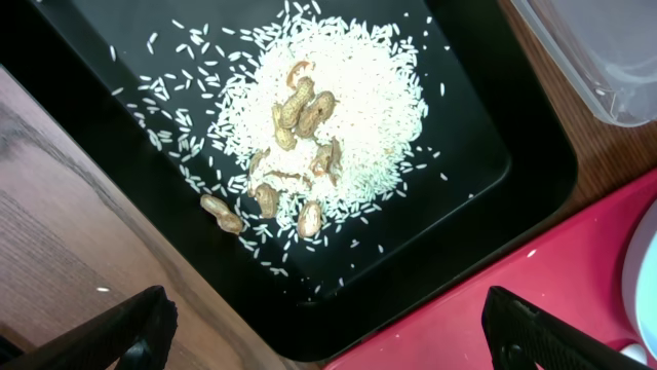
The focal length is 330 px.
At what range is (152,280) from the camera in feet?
0.702

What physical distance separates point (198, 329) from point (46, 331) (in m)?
0.101

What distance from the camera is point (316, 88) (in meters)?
0.175

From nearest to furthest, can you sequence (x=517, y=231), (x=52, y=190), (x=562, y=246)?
(x=517, y=231), (x=52, y=190), (x=562, y=246)

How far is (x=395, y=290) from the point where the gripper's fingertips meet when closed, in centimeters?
10.4

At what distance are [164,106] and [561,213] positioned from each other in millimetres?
251

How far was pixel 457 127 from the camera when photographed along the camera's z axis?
0.635ft

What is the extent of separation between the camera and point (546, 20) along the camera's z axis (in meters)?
0.180

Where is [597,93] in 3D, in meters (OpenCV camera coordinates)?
(0.157, -0.054, 0.192)

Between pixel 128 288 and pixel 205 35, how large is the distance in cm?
16.5

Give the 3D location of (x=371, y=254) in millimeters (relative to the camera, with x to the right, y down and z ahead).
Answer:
(27, 43, 213)

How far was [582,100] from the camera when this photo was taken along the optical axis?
0.196m

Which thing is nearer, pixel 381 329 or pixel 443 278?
pixel 443 278

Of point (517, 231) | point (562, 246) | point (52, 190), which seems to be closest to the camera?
point (517, 231)

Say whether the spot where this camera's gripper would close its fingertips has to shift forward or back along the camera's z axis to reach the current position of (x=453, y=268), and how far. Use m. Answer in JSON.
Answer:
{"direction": "forward", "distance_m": 0.080}

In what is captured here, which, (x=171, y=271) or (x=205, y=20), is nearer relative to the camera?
(x=205, y=20)

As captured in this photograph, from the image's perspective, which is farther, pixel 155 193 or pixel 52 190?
pixel 52 190

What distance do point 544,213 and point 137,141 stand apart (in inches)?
8.62

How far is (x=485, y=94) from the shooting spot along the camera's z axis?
0.186 metres

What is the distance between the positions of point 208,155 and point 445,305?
0.181 meters

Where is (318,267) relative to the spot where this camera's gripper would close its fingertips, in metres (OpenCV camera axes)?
(-0.006, 0.018, 0.118)

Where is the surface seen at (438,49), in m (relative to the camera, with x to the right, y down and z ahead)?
(0.060, -0.075, 0.182)

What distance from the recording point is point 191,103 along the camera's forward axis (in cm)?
18.3

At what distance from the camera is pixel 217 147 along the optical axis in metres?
0.190

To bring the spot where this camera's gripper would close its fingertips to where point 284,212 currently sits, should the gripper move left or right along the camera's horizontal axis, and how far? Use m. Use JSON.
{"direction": "left", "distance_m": 0.026}

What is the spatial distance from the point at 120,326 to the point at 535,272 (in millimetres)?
239

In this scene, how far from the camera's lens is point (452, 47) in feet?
0.594
